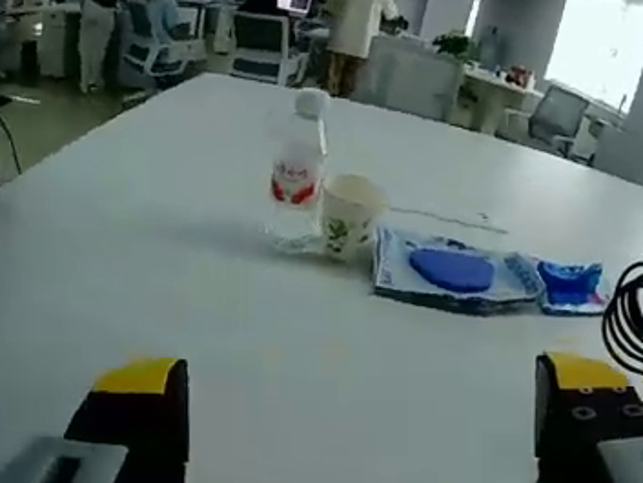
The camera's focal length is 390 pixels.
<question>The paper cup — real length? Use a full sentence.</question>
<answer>Measured along its longest side, the paper cup is about 9.1 cm.</answer>
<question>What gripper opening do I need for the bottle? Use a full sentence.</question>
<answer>For the bottle, the width is 4.9 cm.</answer>
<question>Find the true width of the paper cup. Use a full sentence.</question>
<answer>The paper cup measures 6.0 cm across.</answer>
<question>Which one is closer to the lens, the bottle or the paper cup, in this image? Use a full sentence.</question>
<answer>Between the bottle and the paper cup, the one closer to the camera is the bottle.</answer>
